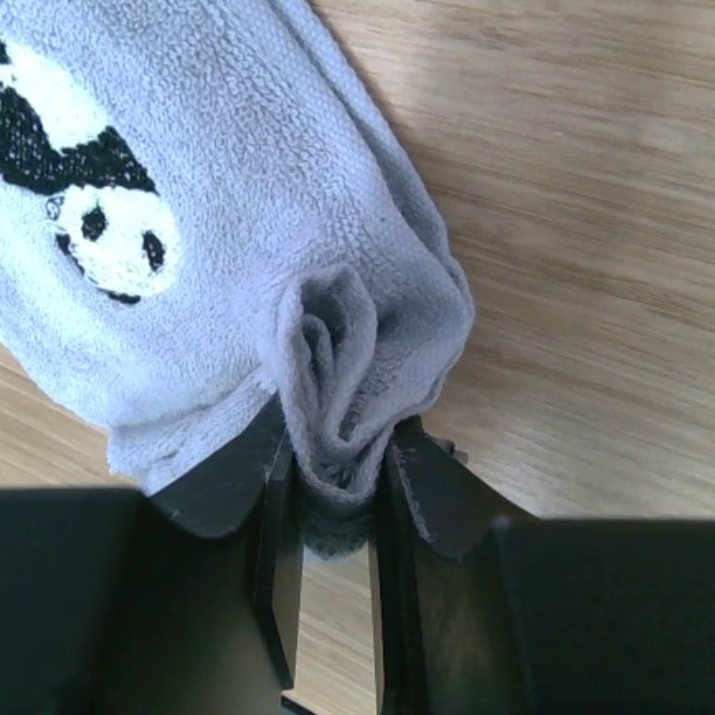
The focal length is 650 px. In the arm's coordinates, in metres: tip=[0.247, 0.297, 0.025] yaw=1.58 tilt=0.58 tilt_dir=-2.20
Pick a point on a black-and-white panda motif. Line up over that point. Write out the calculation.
Black-and-white panda motif: at (33, 132)
Going straight down, the gripper lands at: (361, 368)
Gap right in the image ≈ -0.077 m
Gap up in the image ≈ 0.053 m
Image right, in the arm's axes = (cos(yaw), sin(yaw)) = (cos(1.58), sin(1.58)) = (-0.009, 1.000)
Image up, in the arm's axes = (-sin(yaw), cos(yaw)) = (-1.000, -0.009)
Move = gap right × image right + gap up × image up = -0.077 × (-0.009, 1.000) + 0.053 × (-1.000, -0.009) = (-0.052, -0.077) m
Goal = tip + move = (0.247, 0.297) + (-0.052, -0.077) = (0.195, 0.220) m
Length of the move = √((-0.052)² + (-0.077)²) = 0.093 m
Lined up before moving (within 0.02 m)? 0.093 ≥ 0.02, so no
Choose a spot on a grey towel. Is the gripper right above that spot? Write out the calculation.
Grey towel: at (109, 121)
Going straight down, the gripper lands at: (361, 368)
Gap right in the image ≈ -0.053 m
Gap up in the image ≈ 0.057 m
Image right, in the arm's axes = (cos(yaw), sin(yaw)) = (cos(1.58), sin(1.58)) = (-0.009, 1.000)
Image up, in the arm's axes = (-sin(yaw), cos(yaw)) = (-1.000, -0.009)
Move = gap right × image right + gap up × image up = -0.053 × (-0.009, 1.000) + 0.057 × (-1.000, -0.009) = (-0.057, -0.054) m
Goal = tip + move = (0.247, 0.297) + (-0.057, -0.054) = (0.190, 0.243) m
Length of the move = √((-0.057)² + (-0.054)²) = 0.079 m
Lined up (within 0.02 m)? 0.079 ≥ 0.02, so no
